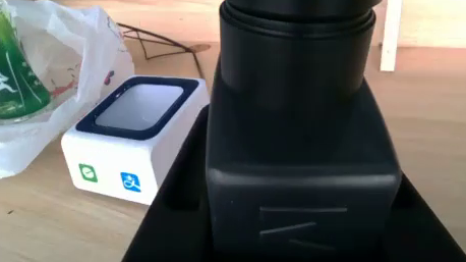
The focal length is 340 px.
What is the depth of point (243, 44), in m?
0.07
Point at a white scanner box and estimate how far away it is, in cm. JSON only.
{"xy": [122, 144], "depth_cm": 26.7}
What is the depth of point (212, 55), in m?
0.62
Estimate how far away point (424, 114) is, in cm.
36.5
